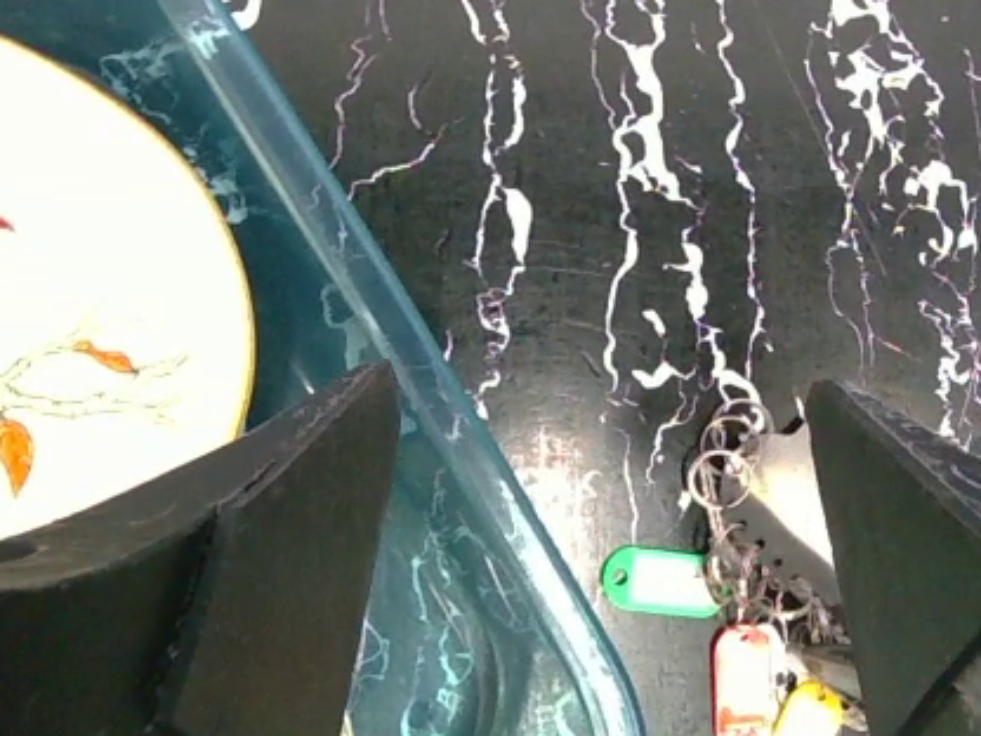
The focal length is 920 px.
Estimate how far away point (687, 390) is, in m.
0.35
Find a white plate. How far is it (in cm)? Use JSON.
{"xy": [53, 281], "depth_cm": 26.4}
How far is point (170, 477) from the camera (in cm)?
9.6
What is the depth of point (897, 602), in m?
0.09
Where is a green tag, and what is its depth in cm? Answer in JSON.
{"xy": [659, 579], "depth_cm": 33.9}
